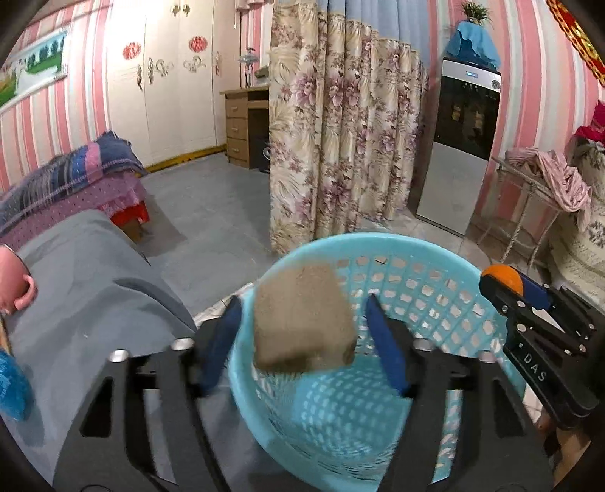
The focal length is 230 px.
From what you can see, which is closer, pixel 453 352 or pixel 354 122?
pixel 453 352

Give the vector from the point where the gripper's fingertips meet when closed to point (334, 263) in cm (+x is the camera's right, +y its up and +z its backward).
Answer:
(3.5, 1.0, -11.9)

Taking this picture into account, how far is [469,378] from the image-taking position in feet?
0.184

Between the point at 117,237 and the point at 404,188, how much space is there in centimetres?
127.5

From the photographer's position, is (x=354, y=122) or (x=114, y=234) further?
(x=354, y=122)

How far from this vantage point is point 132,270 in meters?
0.217

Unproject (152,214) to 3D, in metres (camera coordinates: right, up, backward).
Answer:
(-1.004, 0.178, -1.329)

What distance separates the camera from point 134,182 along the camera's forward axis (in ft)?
2.846

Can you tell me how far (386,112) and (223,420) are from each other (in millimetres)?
1073

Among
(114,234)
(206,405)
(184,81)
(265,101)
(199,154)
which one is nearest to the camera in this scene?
(206,405)

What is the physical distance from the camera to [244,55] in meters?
1.581

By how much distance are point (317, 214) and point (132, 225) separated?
0.955 meters

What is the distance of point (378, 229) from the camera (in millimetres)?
1224

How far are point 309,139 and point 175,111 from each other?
85.23 inches

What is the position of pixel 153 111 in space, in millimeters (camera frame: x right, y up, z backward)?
(-1512, 1314, -1756)

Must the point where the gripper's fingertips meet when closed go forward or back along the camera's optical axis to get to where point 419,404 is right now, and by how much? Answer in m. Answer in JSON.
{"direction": "back", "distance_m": 0.084}

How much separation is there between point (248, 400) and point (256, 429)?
0.019 m

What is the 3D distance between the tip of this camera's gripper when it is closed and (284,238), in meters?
0.736

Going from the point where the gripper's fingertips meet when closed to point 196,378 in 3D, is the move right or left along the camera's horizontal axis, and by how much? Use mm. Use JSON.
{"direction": "left", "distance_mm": 33}

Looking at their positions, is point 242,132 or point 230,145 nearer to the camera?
point 242,132

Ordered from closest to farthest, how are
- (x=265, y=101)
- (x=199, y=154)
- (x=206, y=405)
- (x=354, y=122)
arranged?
(x=206, y=405), (x=354, y=122), (x=265, y=101), (x=199, y=154)

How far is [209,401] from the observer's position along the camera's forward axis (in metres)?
0.117

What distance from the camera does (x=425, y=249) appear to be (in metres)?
0.237

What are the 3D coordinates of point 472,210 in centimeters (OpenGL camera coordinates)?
(98.9, 17.8, -108.8)

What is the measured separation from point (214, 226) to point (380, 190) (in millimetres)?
882

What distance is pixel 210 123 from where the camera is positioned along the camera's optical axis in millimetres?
2307

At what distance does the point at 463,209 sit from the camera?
112.3cm
